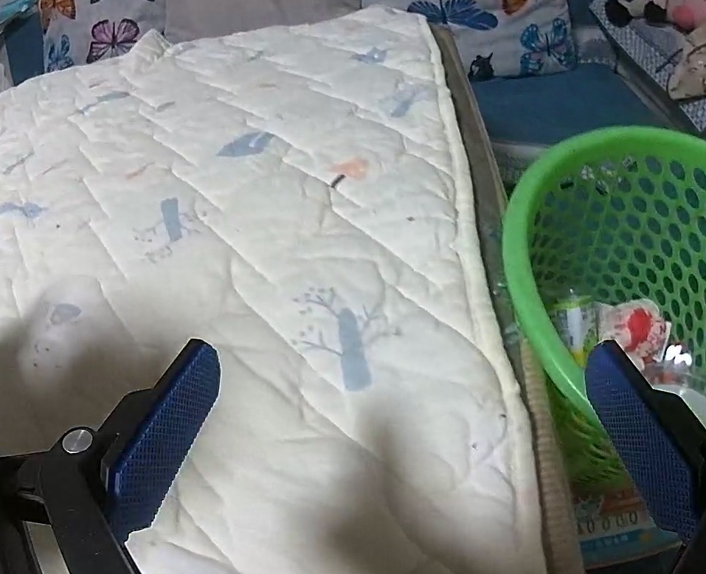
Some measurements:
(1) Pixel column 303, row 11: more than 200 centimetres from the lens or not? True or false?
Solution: False.
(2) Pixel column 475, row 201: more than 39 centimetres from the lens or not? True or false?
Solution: False.
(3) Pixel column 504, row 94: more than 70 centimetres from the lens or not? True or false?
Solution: True.
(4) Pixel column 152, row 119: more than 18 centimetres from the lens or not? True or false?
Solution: True.
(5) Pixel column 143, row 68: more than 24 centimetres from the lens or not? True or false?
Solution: True.
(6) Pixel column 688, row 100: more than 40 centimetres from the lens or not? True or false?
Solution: True.
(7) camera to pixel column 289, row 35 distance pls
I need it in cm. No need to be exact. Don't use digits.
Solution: Fifty-two centimetres.
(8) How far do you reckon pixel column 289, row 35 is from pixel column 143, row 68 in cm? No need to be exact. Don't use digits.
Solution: Twenty-one centimetres.
